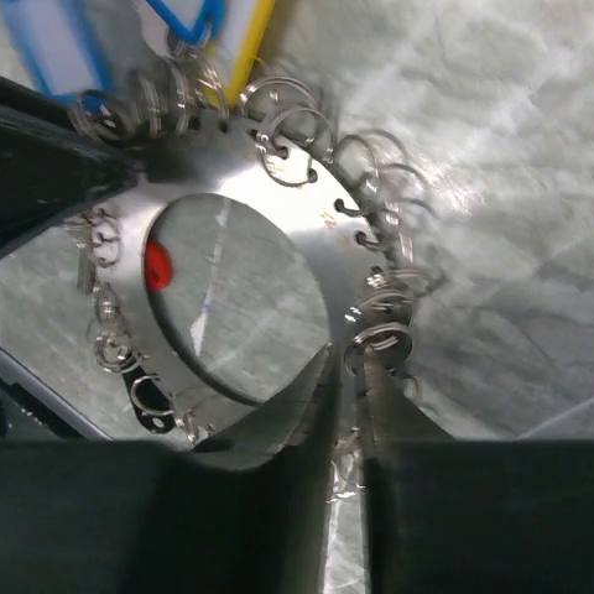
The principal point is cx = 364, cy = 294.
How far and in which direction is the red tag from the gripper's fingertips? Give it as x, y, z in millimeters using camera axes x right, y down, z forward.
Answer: (-76, -32, 44)
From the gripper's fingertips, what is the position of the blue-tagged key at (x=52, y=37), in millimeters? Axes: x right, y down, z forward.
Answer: (-101, -107, 16)
